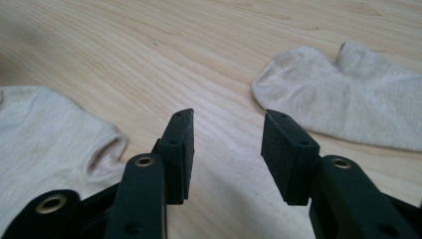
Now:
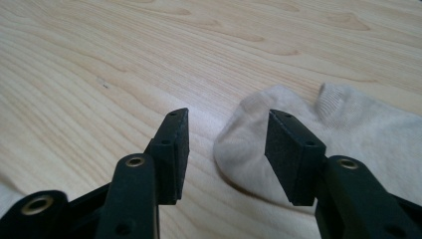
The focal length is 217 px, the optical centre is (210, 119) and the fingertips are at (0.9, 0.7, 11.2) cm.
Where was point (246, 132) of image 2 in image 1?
[277, 79]
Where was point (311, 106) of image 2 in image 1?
[332, 60]
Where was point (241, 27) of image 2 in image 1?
[269, 8]
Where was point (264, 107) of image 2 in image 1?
[292, 62]
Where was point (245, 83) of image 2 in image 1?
[274, 47]
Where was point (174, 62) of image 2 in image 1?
[213, 30]
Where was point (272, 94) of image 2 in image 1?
[299, 51]
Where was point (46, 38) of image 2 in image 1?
[101, 8]
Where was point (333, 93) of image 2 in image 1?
[352, 49]
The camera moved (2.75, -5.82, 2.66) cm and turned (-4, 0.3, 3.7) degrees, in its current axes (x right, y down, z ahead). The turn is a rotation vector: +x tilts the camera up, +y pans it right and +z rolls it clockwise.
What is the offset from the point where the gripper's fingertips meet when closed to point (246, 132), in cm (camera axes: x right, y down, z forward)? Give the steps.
Match in image 1: (277, 79)
Lens distortion: small
Corrected for the turn = (277, 79) rotated by (4, -0.3, -3.7) degrees = (274, 59)
Parallax in y = 59 - 132 = -73 px
Pixels from centre = 59 - 119 = -60 px
Depth = (focal length * move down - pixels from centre * move ahead) / parallax = (217 * (-5.82) - (-60) * 2.66) / (-73) = (-1262.94 - (-159.6)) / (-73) = -1103.34 / (-73) = 15.1 cm
Right of the camera = (x - centre x) * depth / focal length = (246 - 210) * 15.1 / 217 = 2.5 cm
Down from the camera = (y - centre y) * depth / focal length = (132 - 119) * 15.1 / 217 = 0.9 cm
From the fingertips = (right, down, depth) - fingertips = (2.5, 0.9, 15.1) - (0.9, 0.7, 11.2) = (1.6, 0.2, 3.9) cm
Is that point where the fingertips would close? no
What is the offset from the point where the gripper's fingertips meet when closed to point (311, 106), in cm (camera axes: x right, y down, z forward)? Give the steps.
Match in image 1: (332, 60)
Lens distortion: small
Corrected for the turn = (332, 60) rotated by (4, -0.3, -3.7) degrees = (329, 36)
Parallax in y = 36 - 106 = -70 px
Pixels from centre = 36 - 119 = -83 px
Depth = (focal length * move down - pixels from centre * move ahead) / parallax = (217 * (-5.82) - (-83) * 2.66) / (-70) = (-1262.94 - (-220.78)) / (-70) = -1042.16 / (-70) = 14.9 cm
Right of the camera = (x - centre x) * depth / focal length = (311 - 210) * 14.9 / 217 = 6.9 cm
Down from the camera = (y - centre y) * depth / focal length = (106 - 119) * 14.9 / 217 = -0.9 cm
From the fingertips = (right, down, depth) - fingertips = (6.9, -0.9, 14.9) - (0.9, 0.7, 11.2) = (6.0, -1.6, 3.7) cm
Is that point where the fingertips would close? no
